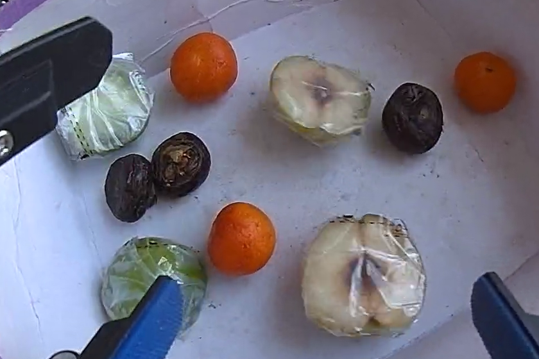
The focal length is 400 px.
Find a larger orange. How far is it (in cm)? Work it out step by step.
Location: (242, 237)
Endpoints: (233, 275), (251, 203)
Apparent span = sqrt((251 - 233)^2 + (275 - 203)^2) = 74 px
True span: about 3.8 cm
Distance from the camera = focal length * true span / apparent span = 400 * 3.8 / 74 = 20.5 cm
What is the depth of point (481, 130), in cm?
25.5
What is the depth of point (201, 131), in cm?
25.1
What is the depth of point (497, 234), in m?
0.230
